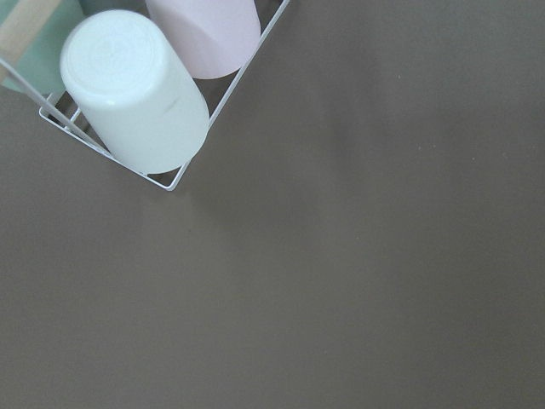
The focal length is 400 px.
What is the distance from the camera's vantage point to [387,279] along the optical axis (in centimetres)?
36.6

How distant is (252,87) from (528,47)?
289 millimetres

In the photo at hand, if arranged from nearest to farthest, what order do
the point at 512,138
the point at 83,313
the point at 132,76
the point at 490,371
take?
1. the point at 132,76
2. the point at 83,313
3. the point at 490,371
4. the point at 512,138

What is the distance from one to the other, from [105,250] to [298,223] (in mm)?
172

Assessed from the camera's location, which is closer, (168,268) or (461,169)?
(168,268)

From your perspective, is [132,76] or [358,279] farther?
[358,279]

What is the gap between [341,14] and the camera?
392 mm

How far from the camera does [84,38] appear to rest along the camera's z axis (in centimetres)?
20.3

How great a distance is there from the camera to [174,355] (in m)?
0.341

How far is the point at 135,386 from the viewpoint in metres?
0.335

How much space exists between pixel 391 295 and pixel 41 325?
307mm

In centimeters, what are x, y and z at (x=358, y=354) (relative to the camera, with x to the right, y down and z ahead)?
(7.6, 13.2, 35.6)

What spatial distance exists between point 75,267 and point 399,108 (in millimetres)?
332

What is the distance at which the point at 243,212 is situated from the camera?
0.361 metres

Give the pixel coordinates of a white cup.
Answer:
(137,97)

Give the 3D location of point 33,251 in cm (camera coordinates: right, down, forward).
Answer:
(-20.6, 3.9, 34.0)

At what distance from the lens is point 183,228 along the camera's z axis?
35.4cm

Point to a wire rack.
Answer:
(228, 95)

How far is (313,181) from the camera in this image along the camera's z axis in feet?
1.213
